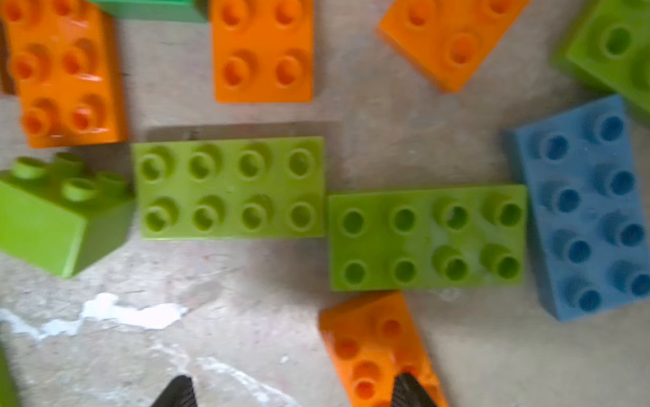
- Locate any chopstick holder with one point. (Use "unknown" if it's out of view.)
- unknown
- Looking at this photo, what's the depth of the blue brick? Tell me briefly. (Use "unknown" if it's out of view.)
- 12.3 cm from the camera.
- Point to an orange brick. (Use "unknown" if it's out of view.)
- 371,353
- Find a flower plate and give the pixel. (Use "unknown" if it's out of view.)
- unknown
